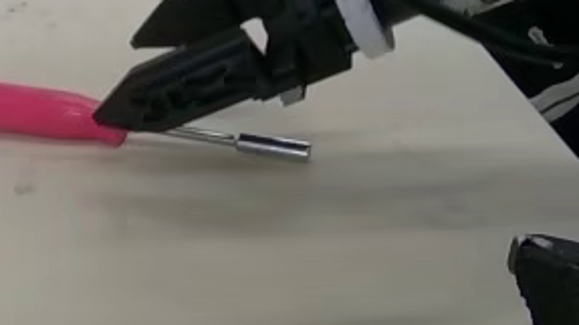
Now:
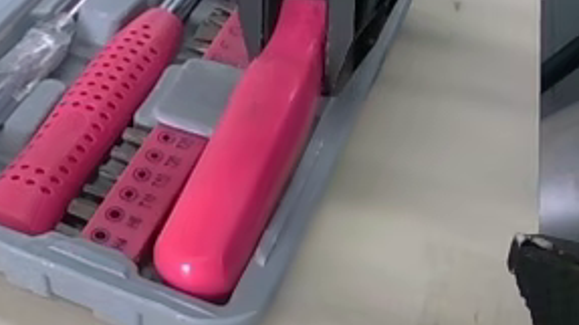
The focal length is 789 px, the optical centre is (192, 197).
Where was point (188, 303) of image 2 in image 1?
out of view
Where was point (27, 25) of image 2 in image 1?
out of view
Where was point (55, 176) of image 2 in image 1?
out of view
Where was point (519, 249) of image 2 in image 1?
on the gripper
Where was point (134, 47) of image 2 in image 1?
out of view
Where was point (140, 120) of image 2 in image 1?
out of view
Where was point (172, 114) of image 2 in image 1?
out of view
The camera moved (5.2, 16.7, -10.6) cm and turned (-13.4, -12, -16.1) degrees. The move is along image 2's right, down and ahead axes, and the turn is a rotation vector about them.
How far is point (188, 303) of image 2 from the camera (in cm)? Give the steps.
In image 1: out of view, so can't triangulate
Depth by eye ~ 17.5 cm
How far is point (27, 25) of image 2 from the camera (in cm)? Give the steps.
In image 1: out of view, so can't triangulate
Depth by eye ~ 24.2 cm
